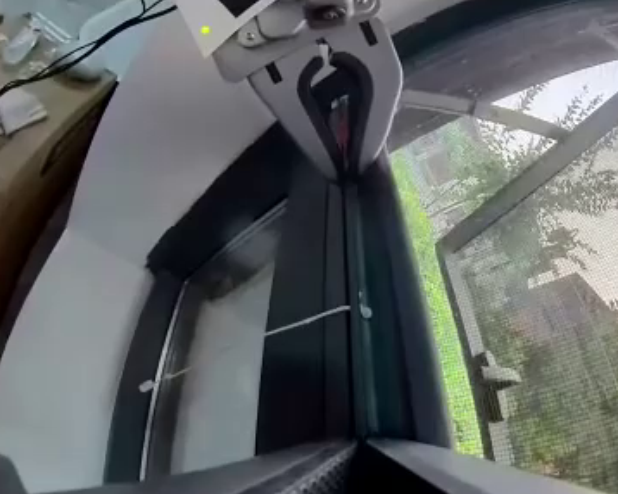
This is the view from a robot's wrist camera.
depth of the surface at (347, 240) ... 160 mm
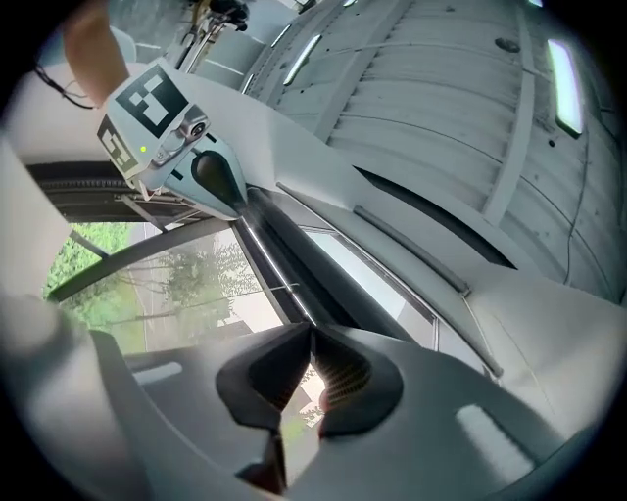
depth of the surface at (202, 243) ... 365 mm
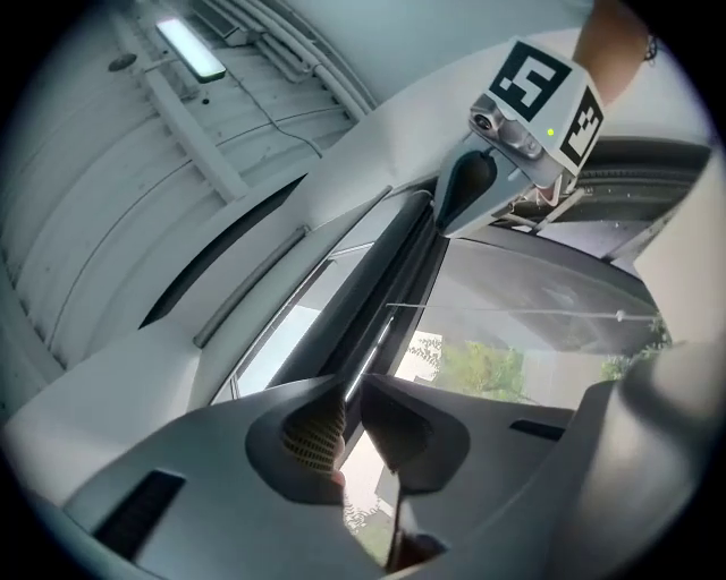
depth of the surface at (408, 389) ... 84 mm
